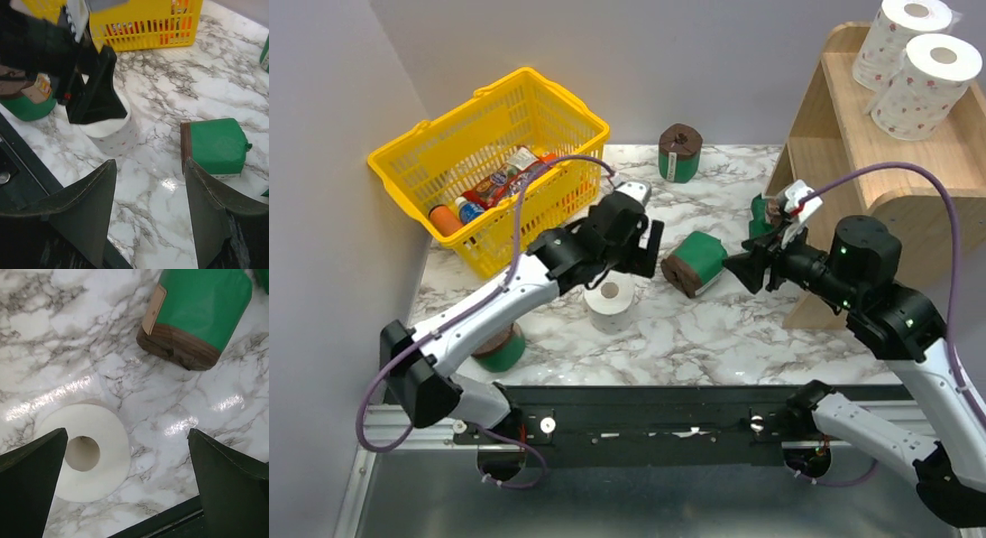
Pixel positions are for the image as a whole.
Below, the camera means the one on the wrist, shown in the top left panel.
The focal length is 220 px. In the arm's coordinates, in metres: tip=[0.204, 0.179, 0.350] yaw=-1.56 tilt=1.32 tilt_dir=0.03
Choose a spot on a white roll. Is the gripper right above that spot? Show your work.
White roll: at (112, 131)
Spot straight below the gripper: (170, 216)
Offset right in the image ≈ -0.100 m
Offset up in the image ≈ 0.141 m
Image right, in the arm's axes = (cos(yaw), sin(yaw)) = (cos(-1.56), sin(-1.56)) = (0.011, -1.000)
Image up, in the arm's axes = (-sin(yaw), cos(yaw)) = (1.000, 0.011)
Move = offset right × image right + offset up × image up = -0.100 × (0.011, -1.000) + 0.141 × (1.000, 0.011) = (0.140, 0.102) m
Goal = tip + move = (0.204, 0.179) + (0.140, 0.102) = (0.344, 0.281) m
Distance to move = √(0.140² + 0.102²) = 0.173 m
Lined up (within 0.02 m)? 0.173 ≥ 0.02, so no
